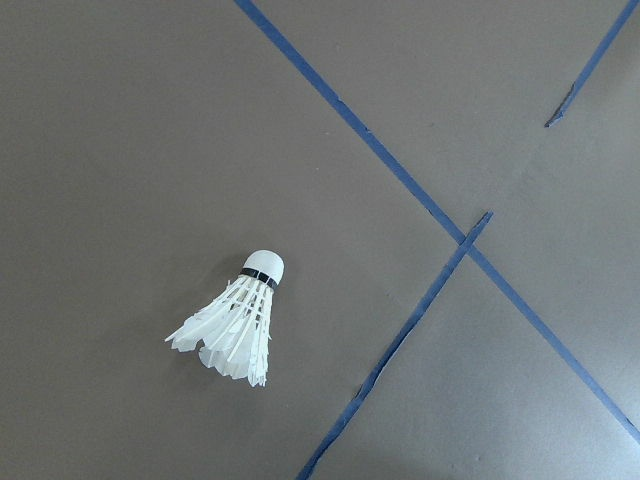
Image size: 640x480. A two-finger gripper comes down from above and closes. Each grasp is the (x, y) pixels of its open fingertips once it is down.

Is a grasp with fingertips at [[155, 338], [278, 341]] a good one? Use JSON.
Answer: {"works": true}

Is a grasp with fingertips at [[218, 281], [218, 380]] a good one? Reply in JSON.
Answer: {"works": true}

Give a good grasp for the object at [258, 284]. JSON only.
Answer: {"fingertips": [[162, 300], [286, 342]]}

